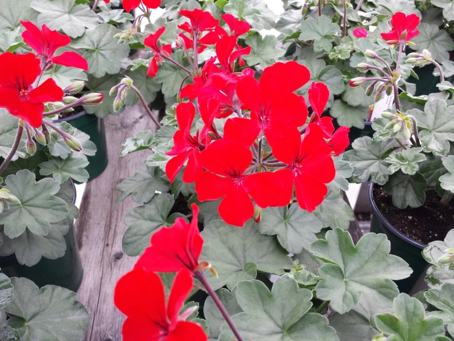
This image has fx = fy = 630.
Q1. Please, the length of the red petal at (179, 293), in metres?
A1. In real life, the red petal at (179, 293) is about 0.030 metres long.

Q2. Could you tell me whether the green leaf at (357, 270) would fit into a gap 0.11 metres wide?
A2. yes

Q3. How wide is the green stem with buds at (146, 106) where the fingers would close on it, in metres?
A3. The estimated width of the green stem with buds at (146, 106) is 0.004 metres.

